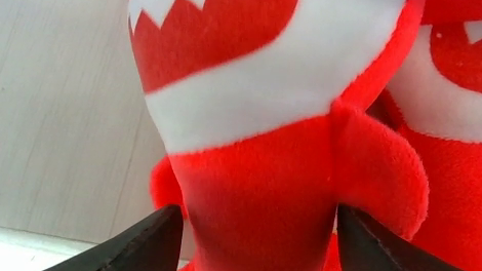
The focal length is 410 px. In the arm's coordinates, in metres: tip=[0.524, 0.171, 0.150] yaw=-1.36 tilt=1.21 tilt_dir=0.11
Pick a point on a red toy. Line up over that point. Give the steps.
Red toy: at (274, 18)
Going straight down, the gripper lands at: (258, 212)
Offset right in the picture ~ -0.007 m, after correcting for the viewing angle (in raw pixels, the point is right of the landing spot)
Offset up in the picture ~ 0.045 m
Picture right, in the arm's axes = (cos(yaw), sin(yaw)) = (cos(-1.36), sin(-1.36)) = (0.209, -0.978)
Picture up, in the arm's axes = (-sin(yaw), cos(yaw)) = (0.978, 0.209)
Move = offset right * picture right + offset up * picture up = -0.007 * (0.209, -0.978) + 0.045 * (0.978, 0.209) = (0.043, 0.016) m
New position = tip + move = (0.524, 0.171) + (0.043, 0.016) = (0.567, 0.187) m
Length of the move = sqrt(0.043**2 + 0.016**2) = 0.046 m
Lined up before the move (within 0.02 m)? 0.046 >= 0.02, so no
